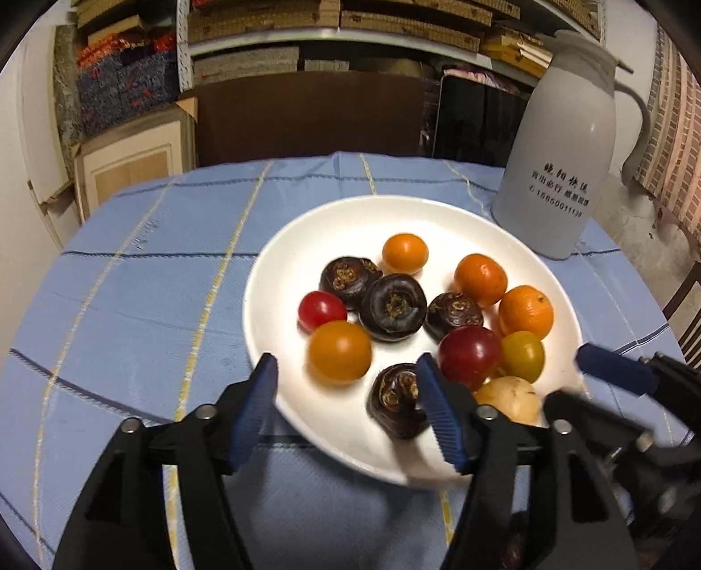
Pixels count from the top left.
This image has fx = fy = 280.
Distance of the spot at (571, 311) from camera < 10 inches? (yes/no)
yes
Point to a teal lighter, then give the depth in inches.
can't see any teal lighter
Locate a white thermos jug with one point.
(559, 148)
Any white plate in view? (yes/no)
yes
